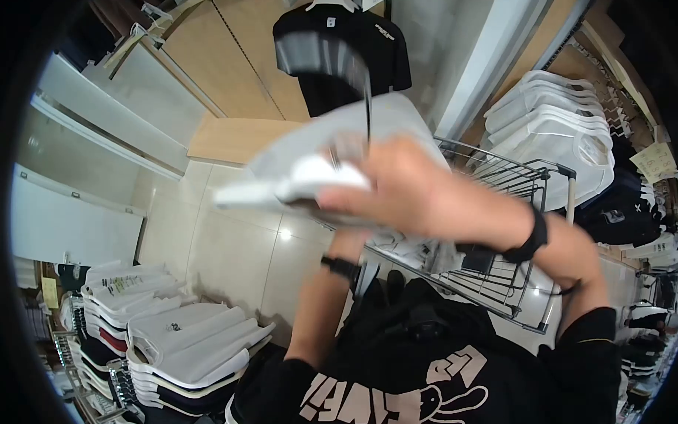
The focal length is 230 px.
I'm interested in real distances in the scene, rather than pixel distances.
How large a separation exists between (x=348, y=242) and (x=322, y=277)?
80 millimetres

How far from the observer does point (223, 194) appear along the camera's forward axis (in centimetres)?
177.5

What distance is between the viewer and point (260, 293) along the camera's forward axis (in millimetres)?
1508

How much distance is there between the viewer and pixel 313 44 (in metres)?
0.624

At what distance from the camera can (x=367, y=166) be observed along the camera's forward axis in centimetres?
15.1

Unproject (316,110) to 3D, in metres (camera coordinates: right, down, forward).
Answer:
(-0.120, -0.505, 1.049)

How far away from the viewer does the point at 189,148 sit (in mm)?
1752

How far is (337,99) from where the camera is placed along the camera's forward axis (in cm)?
91.5

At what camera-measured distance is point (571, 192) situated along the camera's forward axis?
0.423 meters

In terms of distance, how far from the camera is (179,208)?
180.4cm

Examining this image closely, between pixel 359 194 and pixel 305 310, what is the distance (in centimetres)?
28.1

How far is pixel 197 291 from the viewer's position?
5.264 feet

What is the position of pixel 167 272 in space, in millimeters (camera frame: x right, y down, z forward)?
(-1215, 406, 1220)

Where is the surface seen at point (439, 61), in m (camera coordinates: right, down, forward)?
(0.444, -0.705, 0.804)

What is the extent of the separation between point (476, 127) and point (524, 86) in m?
0.526
